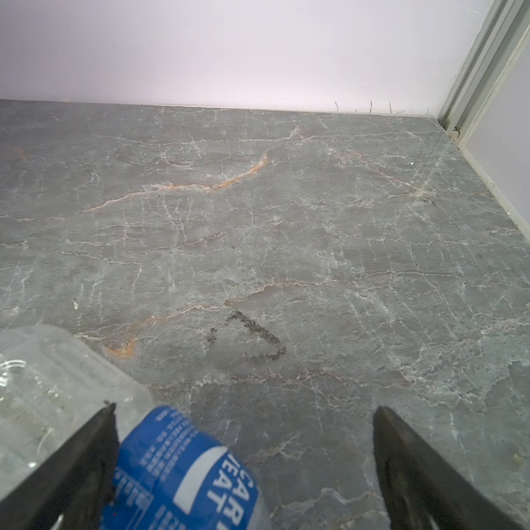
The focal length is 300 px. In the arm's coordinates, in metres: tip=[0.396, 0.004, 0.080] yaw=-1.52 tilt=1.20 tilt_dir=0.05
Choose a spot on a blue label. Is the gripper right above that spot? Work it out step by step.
Blue label: at (184, 484)
Going straight down, the gripper lands at: (241, 466)
Offset right in the image ≈ -0.018 m
Offset up in the image ≈ -0.013 m
Image right, in the arm's axes = (cos(yaw), sin(yaw)) = (cos(-1.52), sin(-1.52)) = (0.051, -0.999)
Image up, in the arm's axes = (-sin(yaw), cos(yaw)) = (0.999, 0.051)
Move = offset right * image right + offset up * image up = -0.018 * (0.051, -0.999) + (-0.013) * (0.999, 0.051) = (-0.014, 0.017) m
Target = tip + move = (0.396, 0.004) + (-0.014, 0.017) = (0.382, 0.021) m
Length of the move = sqrt((-0.014)^2 + 0.017^2) = 0.022 m
Lined up (within 0.02 m)? 0.022 >= 0.02, so no
